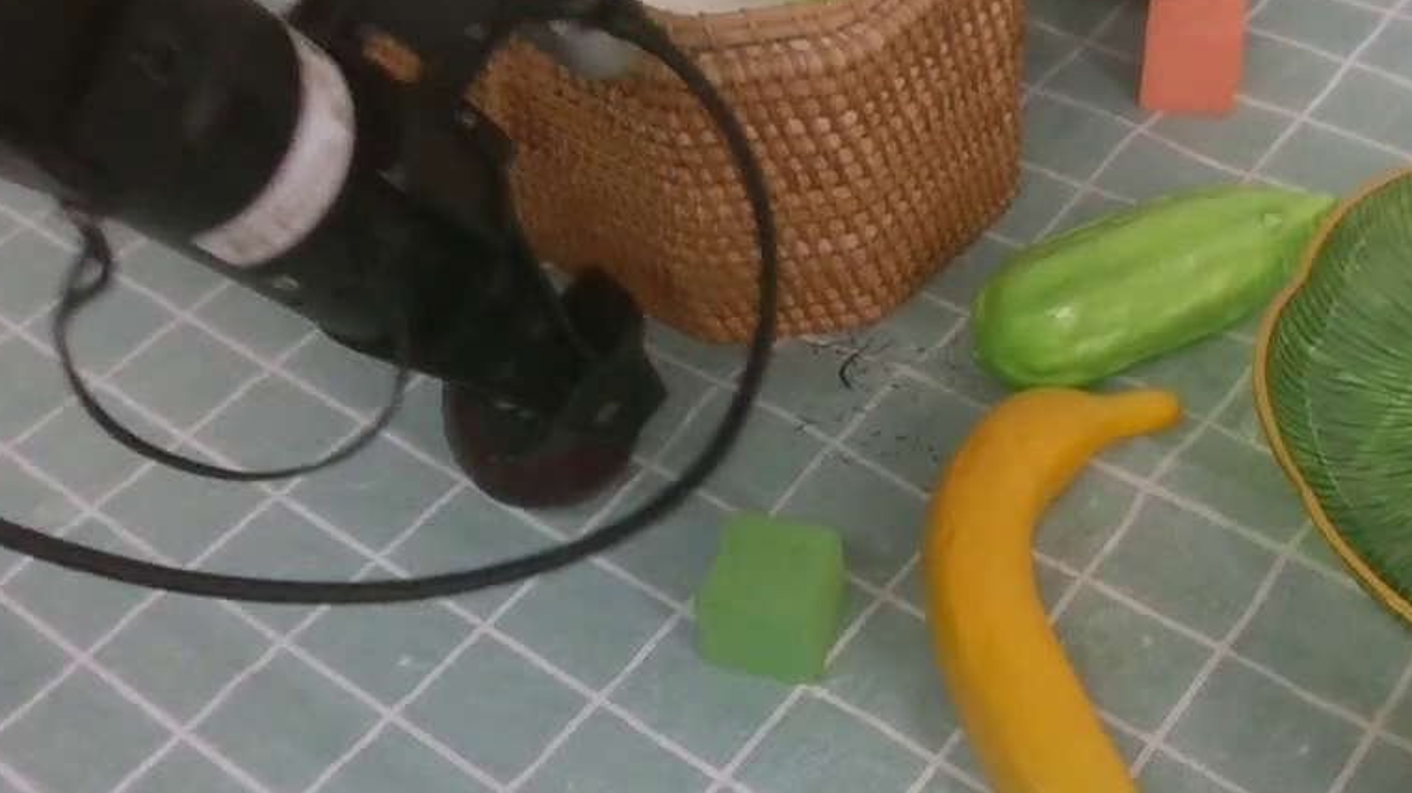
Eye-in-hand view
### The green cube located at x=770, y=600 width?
4.0 centimetres

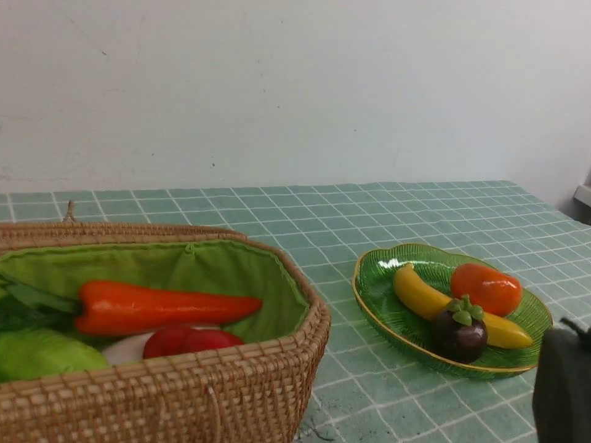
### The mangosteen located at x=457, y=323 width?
5.5 centimetres

